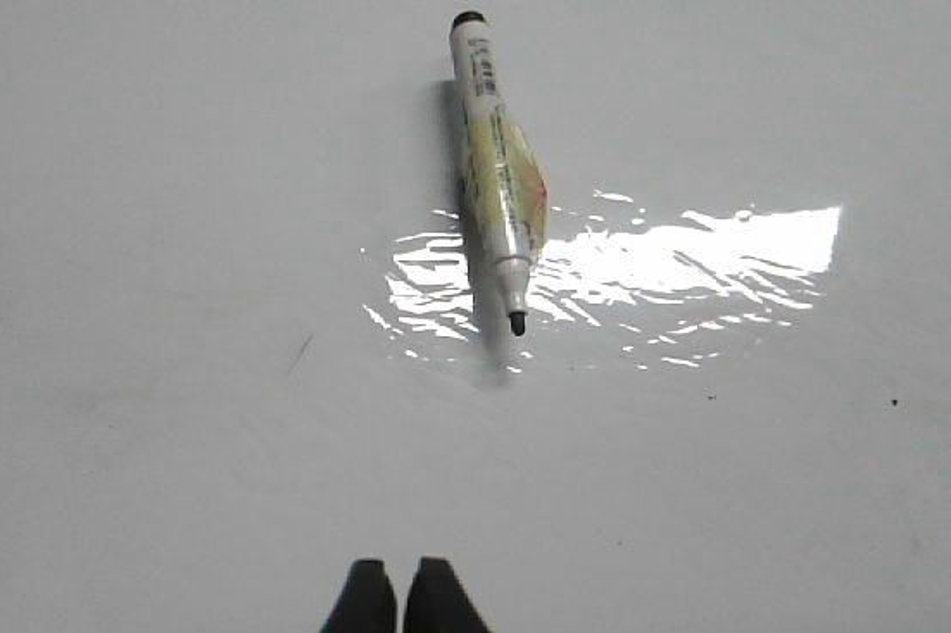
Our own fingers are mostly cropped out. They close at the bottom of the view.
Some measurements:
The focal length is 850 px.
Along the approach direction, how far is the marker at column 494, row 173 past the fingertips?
About 0.199 meters.
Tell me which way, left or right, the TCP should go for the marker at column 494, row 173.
Right.
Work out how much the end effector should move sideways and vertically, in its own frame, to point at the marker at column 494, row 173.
Right: 0.035 meters, then up: 0.036 meters.
